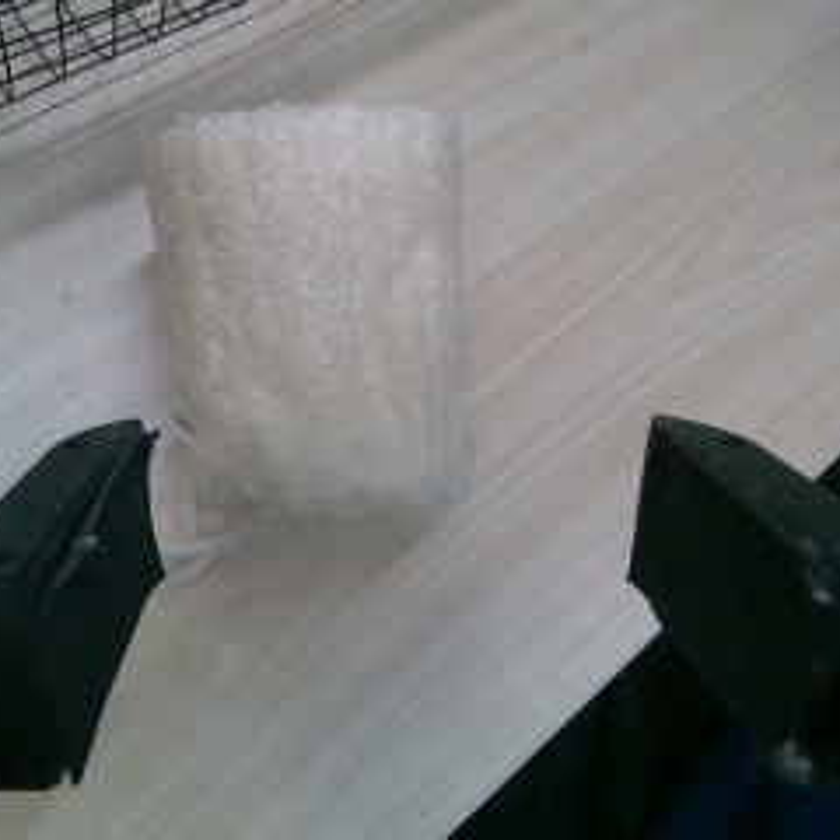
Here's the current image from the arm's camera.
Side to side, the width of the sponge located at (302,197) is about 5.5 cm.
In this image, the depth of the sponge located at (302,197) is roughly 13.2 cm.
